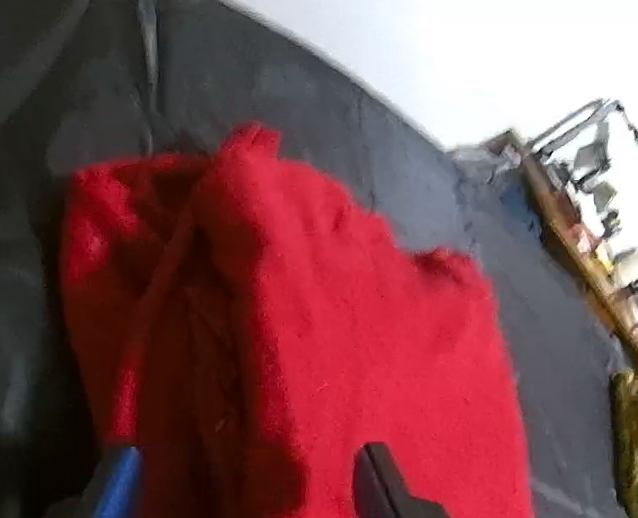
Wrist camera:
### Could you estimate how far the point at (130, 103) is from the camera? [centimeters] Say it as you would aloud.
Twenty-five centimetres

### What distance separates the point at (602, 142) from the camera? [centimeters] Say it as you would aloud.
One hundred ninety-six centimetres

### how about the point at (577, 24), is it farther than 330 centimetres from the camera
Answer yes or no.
No

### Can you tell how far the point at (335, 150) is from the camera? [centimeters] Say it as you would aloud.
Thirty-eight centimetres

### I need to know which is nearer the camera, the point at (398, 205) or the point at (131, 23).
The point at (131, 23)

